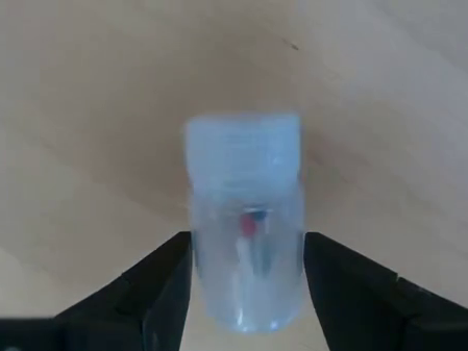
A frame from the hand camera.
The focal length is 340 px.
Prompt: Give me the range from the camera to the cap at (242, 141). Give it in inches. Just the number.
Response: 4.2

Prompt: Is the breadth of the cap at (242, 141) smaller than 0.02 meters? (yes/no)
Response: No

